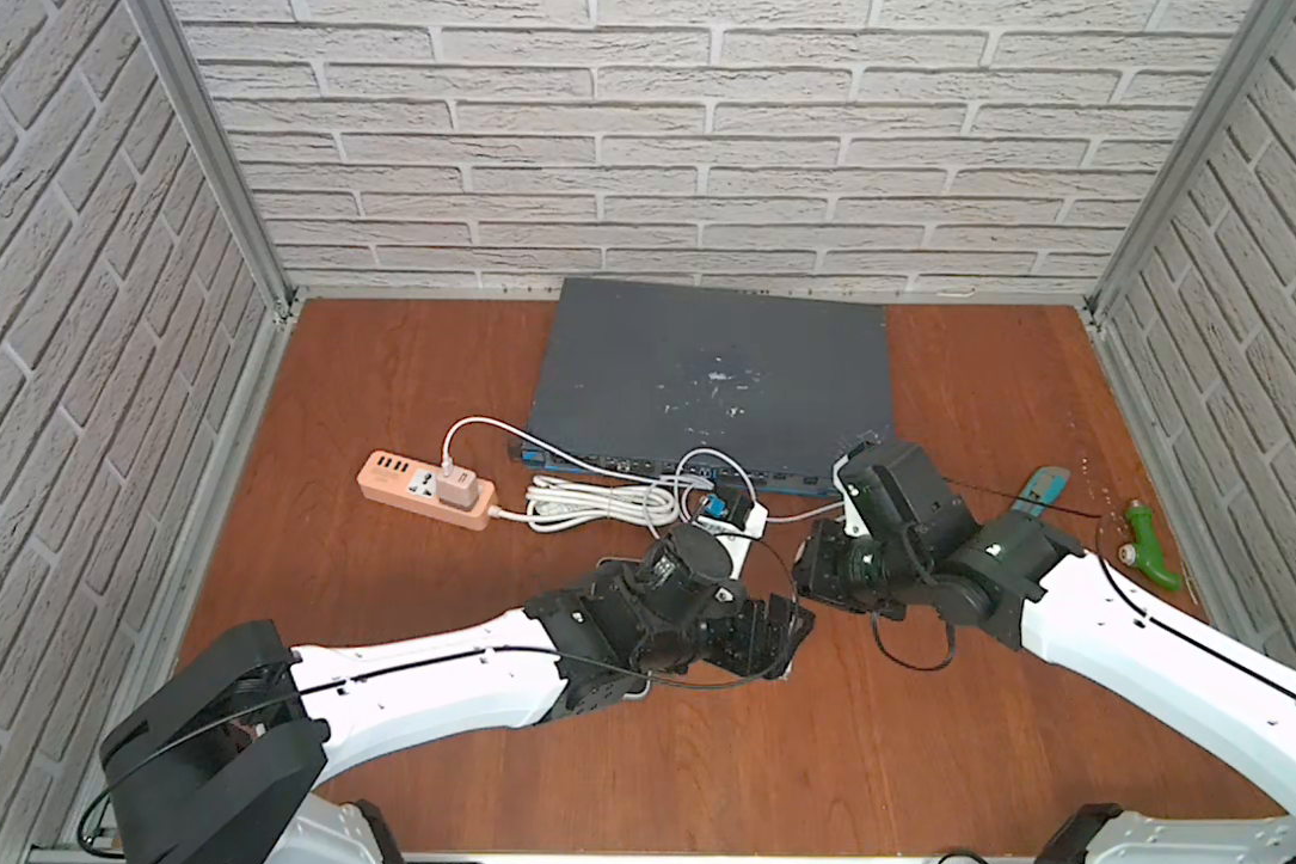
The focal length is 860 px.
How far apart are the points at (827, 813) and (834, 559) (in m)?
0.270
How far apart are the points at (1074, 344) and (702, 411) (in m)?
0.545
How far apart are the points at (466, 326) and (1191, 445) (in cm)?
95.3
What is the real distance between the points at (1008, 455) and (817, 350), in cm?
26.7
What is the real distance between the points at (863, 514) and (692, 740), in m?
0.344
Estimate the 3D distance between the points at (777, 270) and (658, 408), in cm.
31.4
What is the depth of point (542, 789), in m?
0.824
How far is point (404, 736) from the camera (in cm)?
50.4
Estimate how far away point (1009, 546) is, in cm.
58.0
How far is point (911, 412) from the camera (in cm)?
111.3
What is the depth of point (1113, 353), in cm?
124.5
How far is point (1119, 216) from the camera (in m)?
1.162
